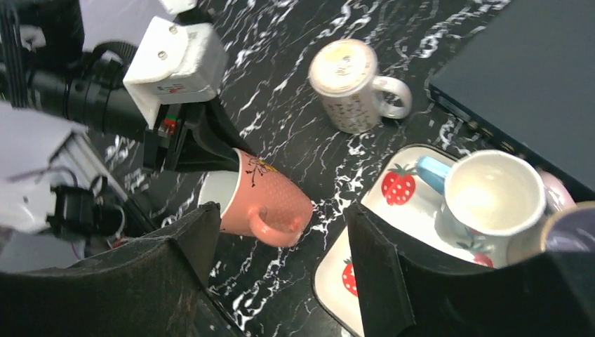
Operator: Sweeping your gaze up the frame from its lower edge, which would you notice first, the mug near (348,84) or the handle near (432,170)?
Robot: The handle
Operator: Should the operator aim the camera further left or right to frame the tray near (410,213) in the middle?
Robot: Right
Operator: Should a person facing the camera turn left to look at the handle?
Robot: Yes
